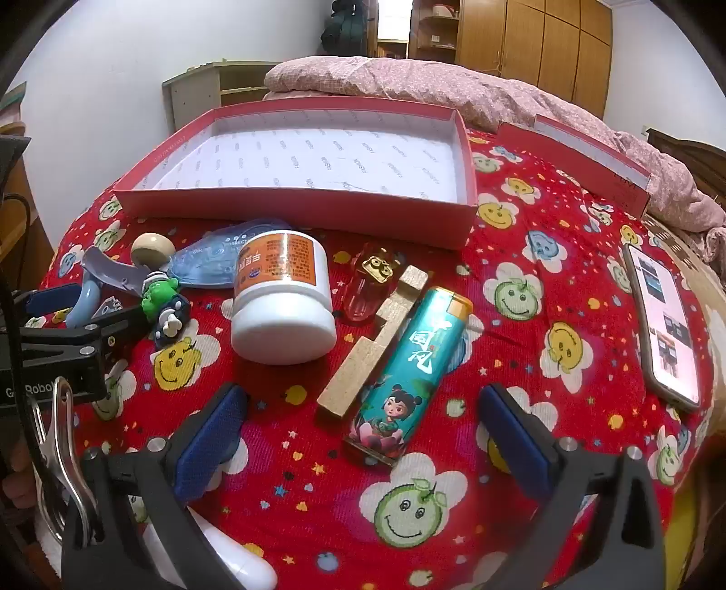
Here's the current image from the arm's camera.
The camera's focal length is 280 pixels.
> Sliding the teal lighter toward the blue correction tape dispenser? Push it left or right, as the camera sees it?
Left.
> If a finger tracing straight across the picture must touch the blue correction tape dispenser before the teal lighter, does it start from the left or right?
Left.
> If the goal is to get the red smiley-print cloth seen at (522,254) farther from the photo's vertical midline, should I tap its left or right side?
Left.
> If rows were numbered upward starting from the bottom edge, which of the blue correction tape dispenser or the teal lighter would be in a lower-numbered row?
The teal lighter.
